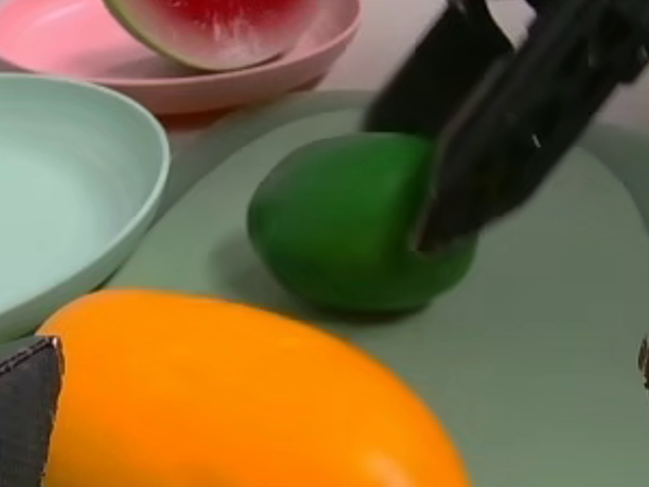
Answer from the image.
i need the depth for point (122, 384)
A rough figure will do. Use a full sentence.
The z-distance from the camera to point (122, 384) is 16 cm.
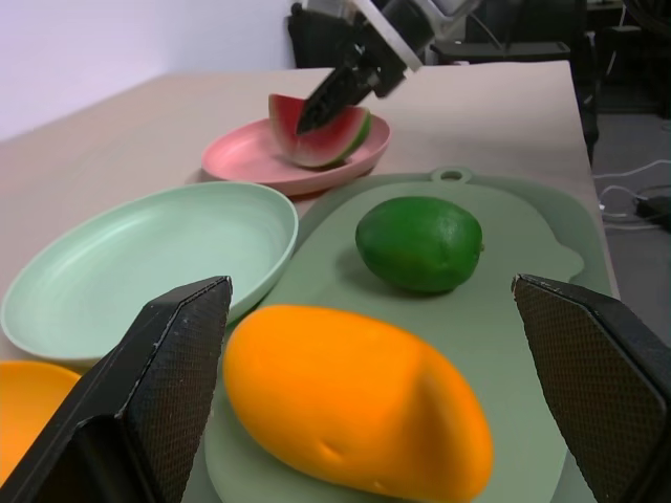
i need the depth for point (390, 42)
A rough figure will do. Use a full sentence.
The z-distance from the camera to point (390, 42) is 29 cm.
